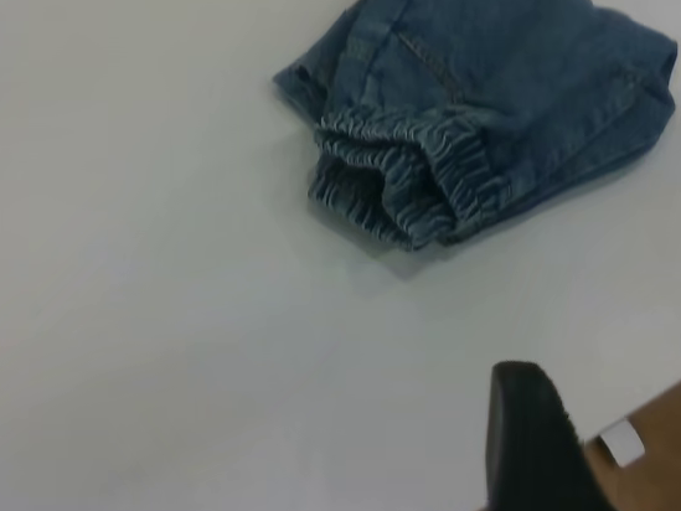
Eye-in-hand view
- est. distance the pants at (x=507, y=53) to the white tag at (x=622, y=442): 0.278 metres
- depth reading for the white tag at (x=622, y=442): 0.470 metres
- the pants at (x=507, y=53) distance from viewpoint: 0.548 metres
